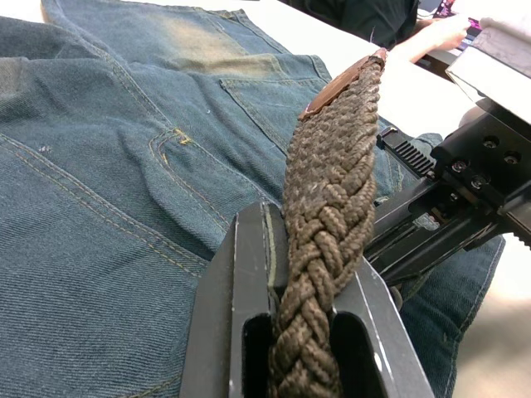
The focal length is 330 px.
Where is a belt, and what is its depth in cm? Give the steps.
Pixel: (332, 191)
Endpoints: (284, 222), (373, 230)
Size in pixels = √((373 - 284)² + (230 - 222)²) = 89 px
True size ≈ 1.8 cm
Depth = focal length × true size / size in pixels = 330 × 1.8 / 89 = 6.7 cm
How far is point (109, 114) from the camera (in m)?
0.247
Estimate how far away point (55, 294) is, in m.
0.149
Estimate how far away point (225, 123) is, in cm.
30.1
